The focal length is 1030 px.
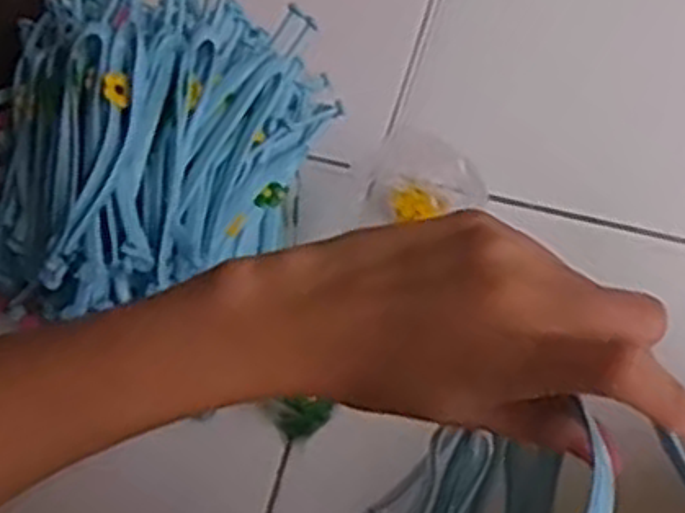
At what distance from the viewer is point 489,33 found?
1008 millimetres

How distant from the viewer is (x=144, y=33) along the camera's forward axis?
0.656m

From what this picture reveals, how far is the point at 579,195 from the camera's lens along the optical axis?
1.086 m

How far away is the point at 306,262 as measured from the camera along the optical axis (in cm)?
33.6

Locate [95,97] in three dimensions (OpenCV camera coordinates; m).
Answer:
(-0.154, -0.100, 0.644)

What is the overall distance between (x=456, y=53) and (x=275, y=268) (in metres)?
0.720

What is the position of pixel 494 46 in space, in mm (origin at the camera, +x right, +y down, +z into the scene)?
(152, -210, 1013)

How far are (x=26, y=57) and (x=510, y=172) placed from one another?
0.531m

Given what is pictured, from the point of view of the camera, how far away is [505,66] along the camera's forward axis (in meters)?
1.023

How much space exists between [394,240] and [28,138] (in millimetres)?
442

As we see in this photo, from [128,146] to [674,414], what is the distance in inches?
17.24

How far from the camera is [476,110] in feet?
3.412

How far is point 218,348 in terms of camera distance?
331 millimetres

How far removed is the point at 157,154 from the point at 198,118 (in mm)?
38

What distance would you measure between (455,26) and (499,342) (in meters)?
0.746

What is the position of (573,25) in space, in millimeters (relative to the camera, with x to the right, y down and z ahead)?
(232, -232, 1015)

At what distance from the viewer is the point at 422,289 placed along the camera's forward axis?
31.4 cm

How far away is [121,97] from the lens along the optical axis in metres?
0.644
